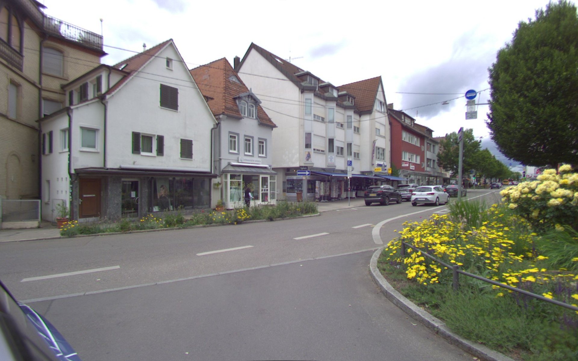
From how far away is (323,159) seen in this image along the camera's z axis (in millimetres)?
29930

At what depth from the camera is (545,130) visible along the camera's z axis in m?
11.3

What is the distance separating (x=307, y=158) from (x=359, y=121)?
1292 centimetres

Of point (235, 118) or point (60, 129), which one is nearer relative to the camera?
point (60, 129)

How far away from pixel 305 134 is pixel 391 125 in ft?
66.2

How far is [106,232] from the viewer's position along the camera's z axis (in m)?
11.7

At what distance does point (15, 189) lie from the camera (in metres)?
15.6

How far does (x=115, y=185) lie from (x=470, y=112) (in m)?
20.0

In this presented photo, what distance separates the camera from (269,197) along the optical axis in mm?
23723

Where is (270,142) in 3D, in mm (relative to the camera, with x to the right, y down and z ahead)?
(-1192, -3028, 24958)

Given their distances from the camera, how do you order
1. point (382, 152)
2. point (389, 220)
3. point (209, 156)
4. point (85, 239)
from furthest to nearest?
1. point (382, 152)
2. point (209, 156)
3. point (389, 220)
4. point (85, 239)

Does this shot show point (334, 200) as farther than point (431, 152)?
No

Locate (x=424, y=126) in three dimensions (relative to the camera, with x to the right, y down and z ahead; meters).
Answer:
(24.95, -9.17, 53.73)

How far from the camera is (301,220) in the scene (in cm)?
1503

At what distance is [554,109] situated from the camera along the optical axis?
11.0 meters

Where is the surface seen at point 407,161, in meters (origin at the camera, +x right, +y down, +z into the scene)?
(18.02, -2.63, 44.13)

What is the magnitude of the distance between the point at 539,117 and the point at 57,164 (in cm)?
2154

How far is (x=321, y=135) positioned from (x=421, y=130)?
106ft

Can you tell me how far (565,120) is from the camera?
10.9 m

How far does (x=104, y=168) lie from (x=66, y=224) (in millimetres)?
3904

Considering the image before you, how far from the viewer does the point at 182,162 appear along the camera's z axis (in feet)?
60.0

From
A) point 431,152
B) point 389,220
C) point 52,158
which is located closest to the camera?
point 389,220

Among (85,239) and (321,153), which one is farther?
(321,153)
